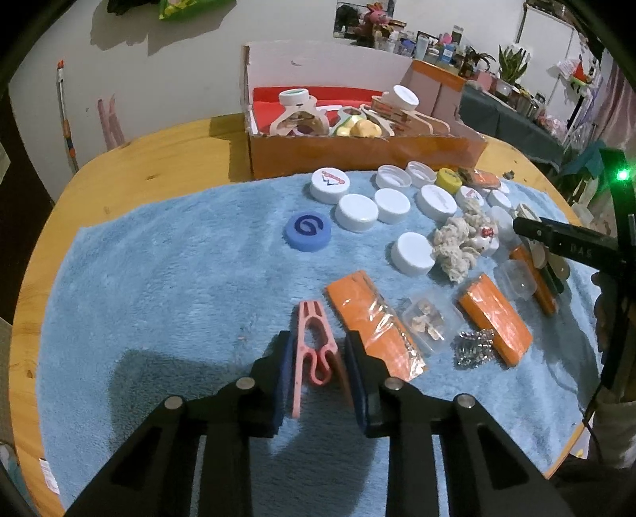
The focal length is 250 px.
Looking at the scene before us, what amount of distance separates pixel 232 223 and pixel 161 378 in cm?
11.6

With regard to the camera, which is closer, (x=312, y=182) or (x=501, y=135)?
(x=312, y=182)

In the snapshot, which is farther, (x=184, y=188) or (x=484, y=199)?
(x=484, y=199)

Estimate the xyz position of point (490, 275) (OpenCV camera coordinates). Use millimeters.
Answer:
(143, 0, 165)

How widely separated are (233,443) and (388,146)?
0.752ft

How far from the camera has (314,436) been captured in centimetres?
10.3

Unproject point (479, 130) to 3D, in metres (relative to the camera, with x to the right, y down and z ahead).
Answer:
(0.550, -0.497, 0.586)

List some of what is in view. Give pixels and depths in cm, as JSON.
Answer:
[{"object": "blue towel", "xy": [158, 278], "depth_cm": 13.9}, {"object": "pink clothes peg", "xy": [313, 350], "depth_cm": 11.4}, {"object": "orange packet", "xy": [371, 322], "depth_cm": 13.2}, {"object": "cardboard box", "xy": [357, 153], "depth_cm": 19.2}, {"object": "crocheted scrunchie", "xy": [456, 247], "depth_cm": 14.7}]

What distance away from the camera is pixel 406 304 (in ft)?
0.479

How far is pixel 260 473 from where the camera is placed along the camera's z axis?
0.089m

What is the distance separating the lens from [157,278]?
5.47 inches

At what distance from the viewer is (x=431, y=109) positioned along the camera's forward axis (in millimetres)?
283

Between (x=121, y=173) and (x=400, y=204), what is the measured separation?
32.4 centimetres

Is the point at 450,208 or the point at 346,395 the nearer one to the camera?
the point at 346,395

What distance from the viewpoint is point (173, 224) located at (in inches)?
6.40

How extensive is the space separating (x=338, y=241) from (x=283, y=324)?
0.070m

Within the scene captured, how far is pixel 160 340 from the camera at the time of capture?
0.389 feet

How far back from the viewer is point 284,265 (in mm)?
153
